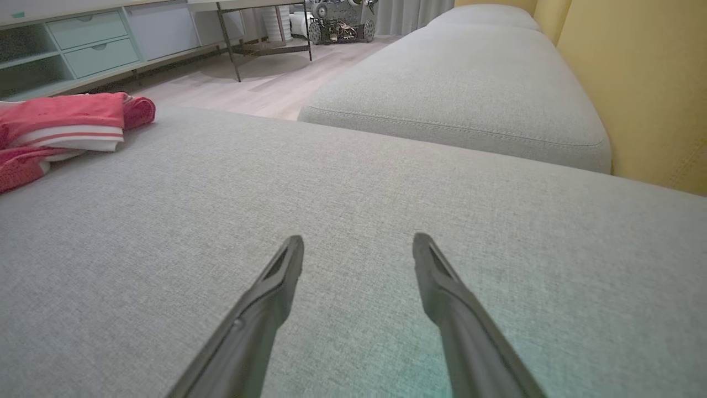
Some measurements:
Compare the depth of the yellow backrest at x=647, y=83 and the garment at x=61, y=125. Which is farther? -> the yellow backrest
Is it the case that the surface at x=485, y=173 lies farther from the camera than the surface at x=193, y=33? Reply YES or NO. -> NO
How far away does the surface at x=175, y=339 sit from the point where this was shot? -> about 13.5cm
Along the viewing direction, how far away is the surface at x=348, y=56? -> about 238.0cm
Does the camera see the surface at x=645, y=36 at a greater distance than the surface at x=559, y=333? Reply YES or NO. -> YES
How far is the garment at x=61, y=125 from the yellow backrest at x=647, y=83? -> about 76.2cm
